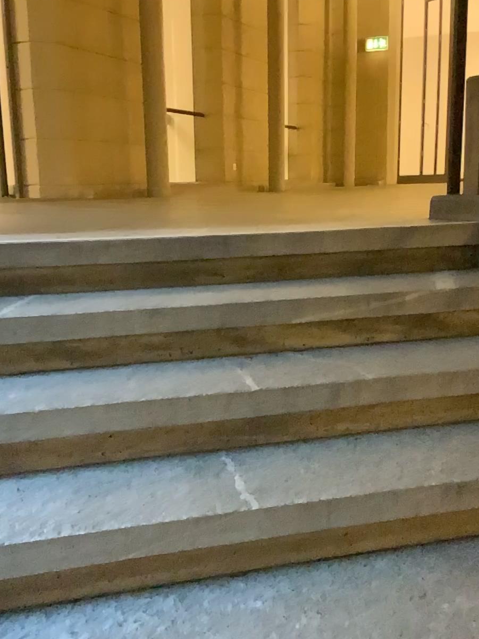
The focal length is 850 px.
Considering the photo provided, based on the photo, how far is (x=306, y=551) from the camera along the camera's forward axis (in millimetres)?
1713

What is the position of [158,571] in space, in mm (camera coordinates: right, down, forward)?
(-158, 492, 1638)

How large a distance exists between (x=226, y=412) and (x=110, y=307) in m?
0.44

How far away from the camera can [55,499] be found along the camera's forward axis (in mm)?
1686

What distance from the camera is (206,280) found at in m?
2.51

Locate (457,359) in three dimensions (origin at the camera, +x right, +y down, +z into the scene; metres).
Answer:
(0.56, 0.10, 2.18)

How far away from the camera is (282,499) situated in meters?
1.68

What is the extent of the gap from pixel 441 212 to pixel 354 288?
0.66 metres

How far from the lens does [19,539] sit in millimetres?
1505

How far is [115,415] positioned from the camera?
1.87 m

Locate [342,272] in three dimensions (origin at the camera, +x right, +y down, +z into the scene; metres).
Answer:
(0.32, -0.15, 2.67)

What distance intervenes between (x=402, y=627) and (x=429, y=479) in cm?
39

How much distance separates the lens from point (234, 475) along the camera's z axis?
5.91 ft

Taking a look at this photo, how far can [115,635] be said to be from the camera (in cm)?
145

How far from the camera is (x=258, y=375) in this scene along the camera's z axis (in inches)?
79.6
